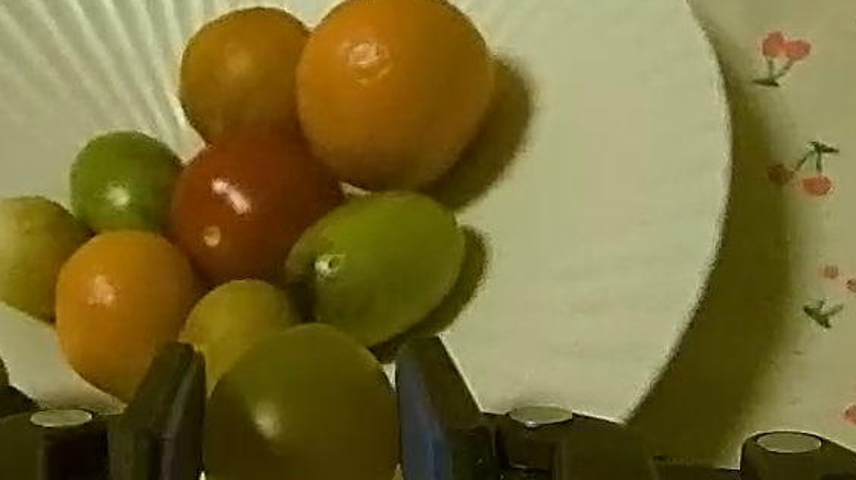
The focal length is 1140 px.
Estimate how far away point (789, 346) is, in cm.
19.7
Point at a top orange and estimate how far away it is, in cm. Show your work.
Location: (392, 76)
Endpoints: (329, 166), (454, 6)
Apparent size = sqrt((454 - 329)^2 + (166 - 6)^2) = 203 px
Physical size ≈ 3.9 cm
Depth = focal length * physical size / apparent size = 1140 * 3.9 / 203 = 21.9 cm
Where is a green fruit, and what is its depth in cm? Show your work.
Location: (376, 268)
Endpoints: (307, 312), (453, 215)
Apparent size = sqrt((453 - 307)^2 + (312 - 215)^2) = 175 px
Physical size ≈ 3.2 cm
Depth = focal length * physical size / apparent size = 1140 * 3.2 / 175 = 20.8 cm
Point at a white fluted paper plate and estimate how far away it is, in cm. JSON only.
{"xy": [54, 41], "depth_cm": 28.5}
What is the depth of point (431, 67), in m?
0.215
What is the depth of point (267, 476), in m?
0.126
